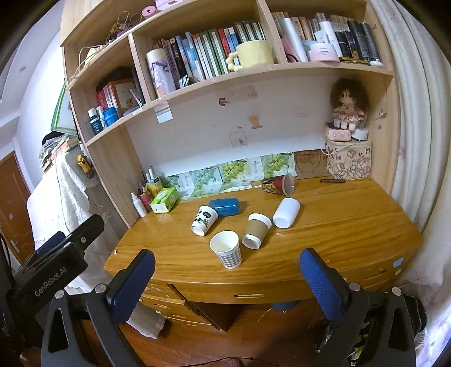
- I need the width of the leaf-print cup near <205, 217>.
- 5.9cm
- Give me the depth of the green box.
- 76.0cm
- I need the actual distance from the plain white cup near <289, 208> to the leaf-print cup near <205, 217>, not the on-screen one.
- 26.6cm
